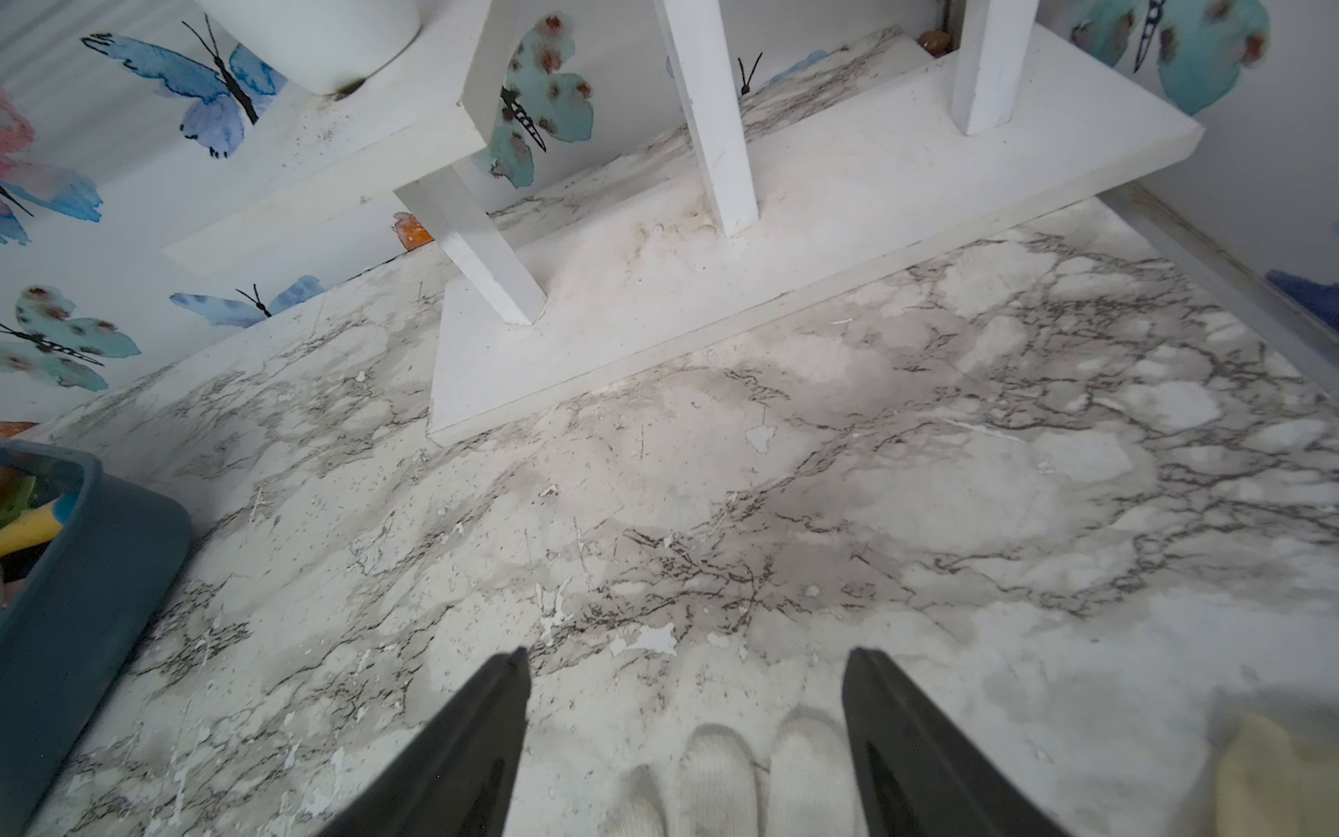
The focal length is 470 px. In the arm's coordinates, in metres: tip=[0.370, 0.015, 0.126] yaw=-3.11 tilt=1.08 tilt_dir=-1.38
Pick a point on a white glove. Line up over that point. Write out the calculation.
White glove: at (717, 768)
Going straight down, the gripper lands at: (759, 721)
Gap right in the image ≈ -0.016 m
Gap up in the image ≈ -0.014 m
Image right, in the arm's axes = (cos(yaw), sin(yaw)) = (cos(-3.11), sin(-3.11)) = (-1.000, -0.032)
Image up, in the arm's axes = (-sin(yaw), cos(yaw)) = (0.032, -1.000)
Move = gap right × image right + gap up × image up = -0.016 × (-1.000, -0.032) + (-0.014) × (0.032, -1.000) = (0.016, 0.015) m
Target = tip + move = (0.370, 0.015) + (0.016, 0.015) = (0.386, 0.030) m
Length of the move = √(0.016² + 0.015²) = 0.022 m
Already lined up (within 0.02 m)? 0.022 ≥ 0.02, so no
